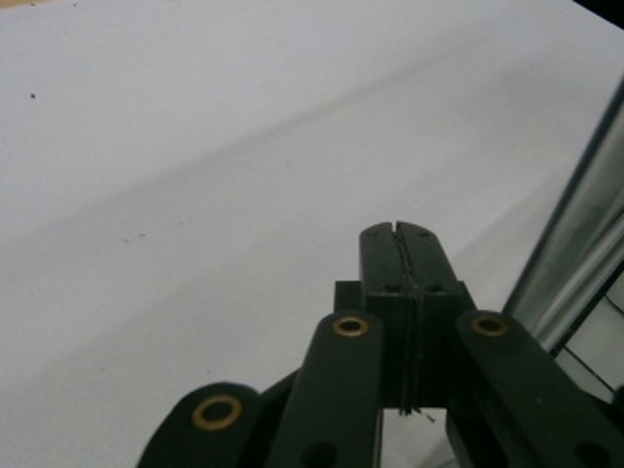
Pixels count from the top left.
Figure out whether point (114, 65) or point (6, 293) is nearer the camera.
point (6, 293)
Give the 3D distance separating point (525, 106) and point (114, 65). Answer in centimetres. Leave out the unit.
24.2
which is nearer, point (494, 71) or point (488, 178)
point (488, 178)
Which is further into the scene, point (439, 36) or point (517, 108)?
point (439, 36)
